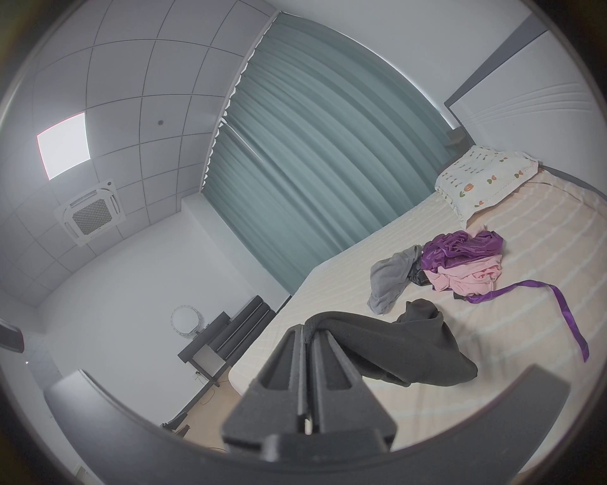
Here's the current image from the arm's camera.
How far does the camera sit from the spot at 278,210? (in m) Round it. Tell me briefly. Close to 2.3 m.
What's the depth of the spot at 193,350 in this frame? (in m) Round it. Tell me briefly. The spot at 193,350 sits about 1.8 m away.
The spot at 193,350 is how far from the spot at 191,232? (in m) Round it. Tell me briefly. That's roughly 2.1 m.
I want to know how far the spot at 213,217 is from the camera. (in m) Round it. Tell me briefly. 2.9 m.
